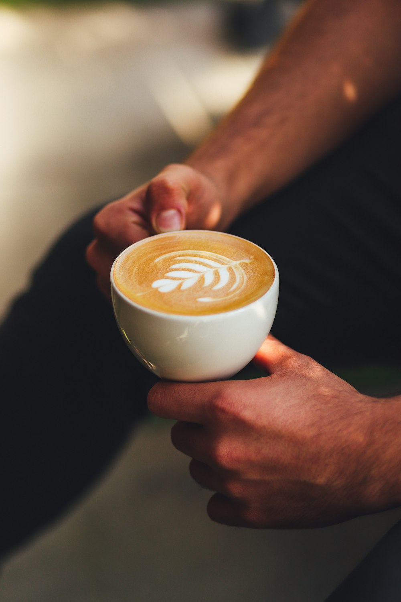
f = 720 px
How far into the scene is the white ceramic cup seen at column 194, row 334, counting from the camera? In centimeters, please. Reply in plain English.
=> The depth is 41 cm.
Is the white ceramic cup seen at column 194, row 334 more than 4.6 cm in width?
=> yes
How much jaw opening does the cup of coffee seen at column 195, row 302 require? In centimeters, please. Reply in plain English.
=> About 10 cm, judging by the image.
